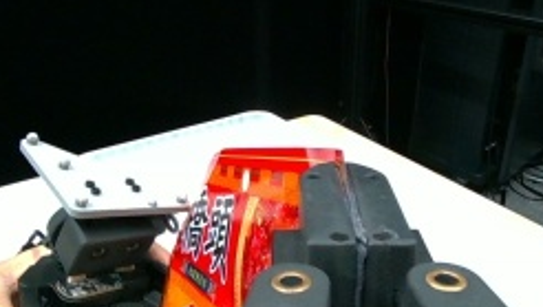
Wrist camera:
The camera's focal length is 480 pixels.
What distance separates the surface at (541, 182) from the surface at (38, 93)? 6.0 ft
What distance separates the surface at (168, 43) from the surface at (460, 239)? 3.2 ft
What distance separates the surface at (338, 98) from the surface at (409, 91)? 0.9 ft
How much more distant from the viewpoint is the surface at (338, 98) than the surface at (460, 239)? 4.1 ft
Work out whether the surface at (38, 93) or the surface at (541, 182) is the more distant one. the surface at (541, 182)
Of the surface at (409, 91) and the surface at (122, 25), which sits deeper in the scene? the surface at (409, 91)
